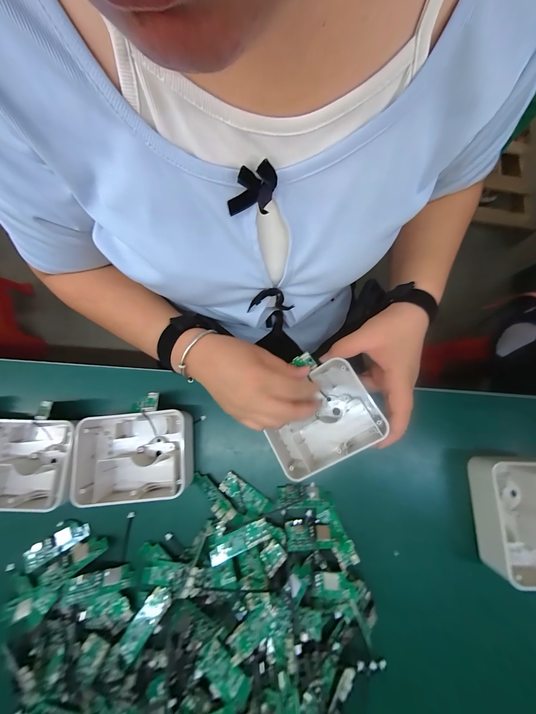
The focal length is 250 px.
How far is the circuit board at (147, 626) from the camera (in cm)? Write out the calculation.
Edge pixels: (167, 588), (122, 658)
Actual size ≈ 9.2 cm
Apparent size = √((167 − 122)² + (658 − 588)²) = 83 px
Depth = focal length × actual size ÷ apparent size = 250 × 9.2 ÷ 83 = 27.7 cm
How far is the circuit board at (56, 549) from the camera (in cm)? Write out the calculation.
Edge pixels: (24, 566), (89, 524)
Actual size ≈ 9.4 cm
Apparent size = √((89 − 24)² + (566 − 524)²) = 77 px
Depth = focal length × actual size ÷ apparent size = 250 × 9.4 ÷ 77 = 30.5 cm
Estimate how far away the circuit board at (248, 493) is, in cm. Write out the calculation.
Edge pixels: (222, 480), (264, 512)
Actual size ≈ 6.6 cm
Apparent size = √((264 − 222)² + (512 − 480)²) = 53 px
Depth = focal length × actual size ÷ apparent size = 250 × 6.6 ÷ 53 = 31.1 cm
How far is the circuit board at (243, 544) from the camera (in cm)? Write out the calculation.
Edge pixels: (209, 556), (268, 525)
Actual size ≈ 7.9 cm
Apparent size = √((268 − 209)² + (556 − 525)²) = 67 px
Depth = focal length × actual size ÷ apparent size = 250 × 7.9 ÷ 67 = 29.5 cm
